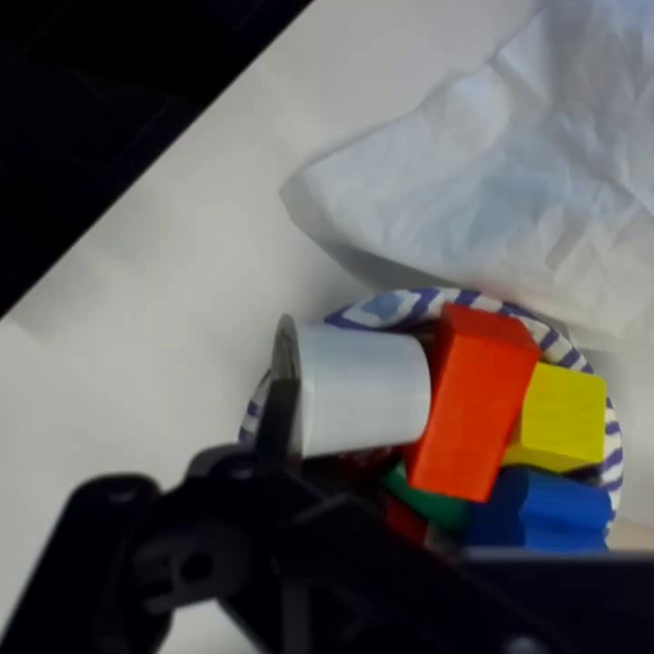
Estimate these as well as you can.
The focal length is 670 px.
Taking the red rectangular block at (475,404) as reference, the white cylinder appears on the left side in the photo.
Left/right direction to push the bowl at (394,310) to the blue block at (558,512): right.
To place the yellow block at (562,412) at the bowl at (394,310), the robot would have to move it horizontally to the left in the image.
The bowl at (394,310) is the target; the vertical direction the yellow block at (562,412) needs to travel in the image is up.
The answer for where the blue block at (558,512) is vertically in the image relative to the bowl at (394,310) is down.
The vertical direction in the picture that takes the white cylinder to the blue block at (558,512) is down.
